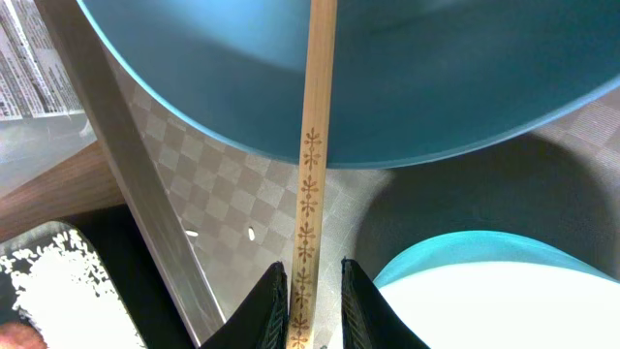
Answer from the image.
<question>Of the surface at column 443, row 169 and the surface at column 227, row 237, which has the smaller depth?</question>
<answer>The surface at column 443, row 169</answer>
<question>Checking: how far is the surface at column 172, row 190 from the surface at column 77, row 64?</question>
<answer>81 mm</answer>
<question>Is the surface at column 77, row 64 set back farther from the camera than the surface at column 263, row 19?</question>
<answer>Yes</answer>
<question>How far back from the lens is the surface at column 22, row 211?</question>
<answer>236 mm</answer>
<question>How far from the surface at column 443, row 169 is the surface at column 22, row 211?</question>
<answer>294 mm</answer>
